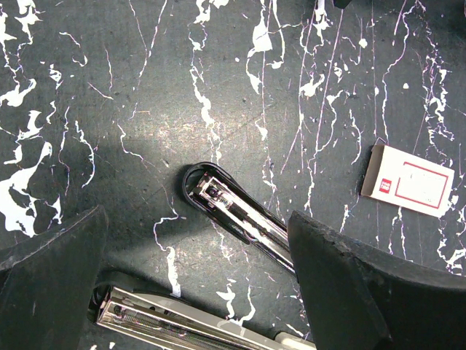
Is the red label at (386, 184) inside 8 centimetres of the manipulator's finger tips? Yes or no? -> No.
